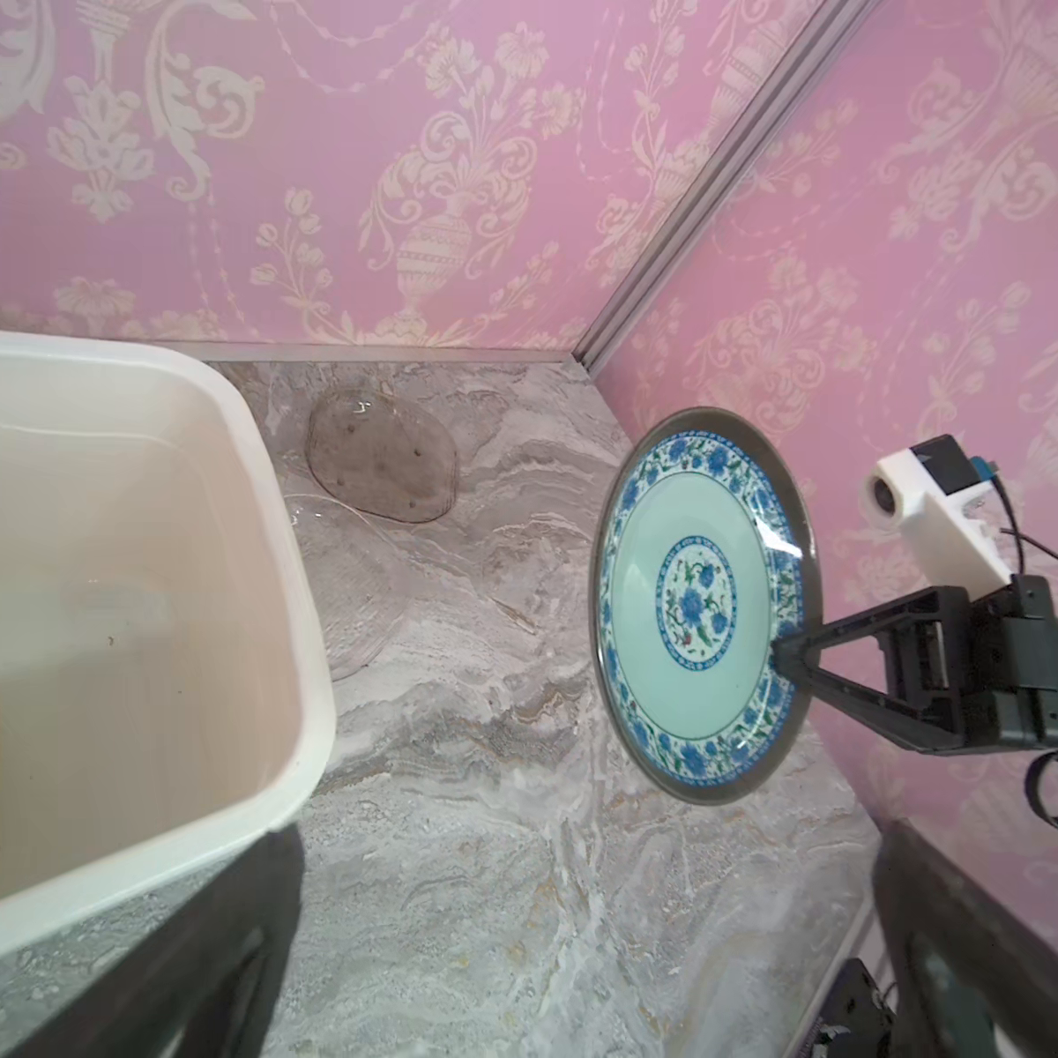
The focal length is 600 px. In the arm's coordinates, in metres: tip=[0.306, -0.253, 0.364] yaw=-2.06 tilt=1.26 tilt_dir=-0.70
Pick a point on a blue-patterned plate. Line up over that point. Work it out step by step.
Blue-patterned plate: pixel (703, 578)
Spot straight below the gripper: (214, 1027)
Error right in the picture ~ 0.120 m
Error up in the picture ~ 0.149 m
Picture right, in the arm's axes = (cos(yaw), sin(yaw)) = (cos(-2.06), sin(-2.06)) = (-0.470, -0.883)
Picture up, in the arm's axes = (-sin(yaw), cos(yaw)) = (0.883, -0.470)
Move = error right * picture right + error up * picture up = 0.120 * (-0.470, -0.883) + 0.149 * (0.883, -0.470) = (0.075, -0.176) m
Target = tip + move = (0.306, -0.253) + (0.075, -0.176) = (0.381, -0.429) m
Length of the move = sqrt(0.075**2 + (-0.176)**2) = 0.191 m
Lined up before the move (within 0.02 m)? 0.191 >= 0.02, so no
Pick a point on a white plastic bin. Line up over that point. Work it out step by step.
White plastic bin: pixel (39, 479)
Spot straight below the gripper: (214, 1027)
Error right in the picture ~ -0.175 m
Error up in the picture ~ 0.204 m
Picture right, in the arm's axes = (cos(yaw), sin(yaw)) = (cos(-2.06), sin(-2.06)) = (-0.470, -0.883)
Picture up, in the arm's axes = (-sin(yaw), cos(yaw)) = (0.883, -0.470)
Move = error right * picture right + error up * picture up = -0.175 * (-0.470, -0.883) + 0.204 * (0.883, -0.470) = (0.262, 0.059) m
Target = tip + move = (0.306, -0.253) + (0.262, 0.059) = (0.568, -0.194) m
Length of the move = sqrt(0.262**2 + 0.059**2) = 0.269 m
Lined up before the move (within 0.02 m)? 0.269 >= 0.02, so no
